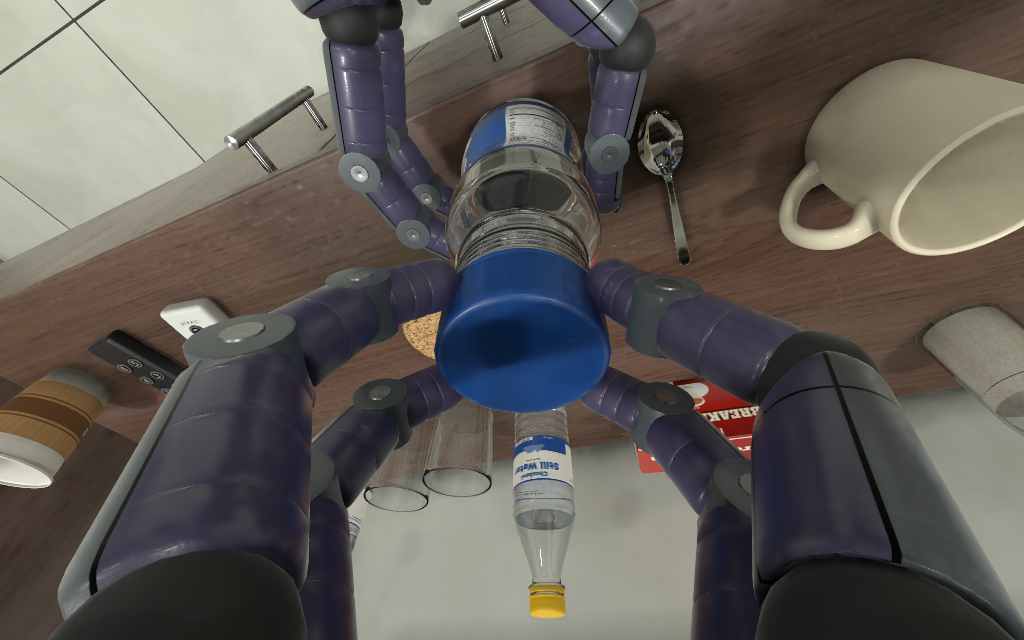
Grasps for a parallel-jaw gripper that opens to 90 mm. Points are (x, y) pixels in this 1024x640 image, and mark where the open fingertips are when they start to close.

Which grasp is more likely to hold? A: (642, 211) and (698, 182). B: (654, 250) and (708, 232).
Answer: A

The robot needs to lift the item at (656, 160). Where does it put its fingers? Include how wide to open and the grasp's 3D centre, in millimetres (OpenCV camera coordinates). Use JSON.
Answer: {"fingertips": [[648, 195], [687, 176]], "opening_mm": 29, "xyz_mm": [115, -99, 288]}

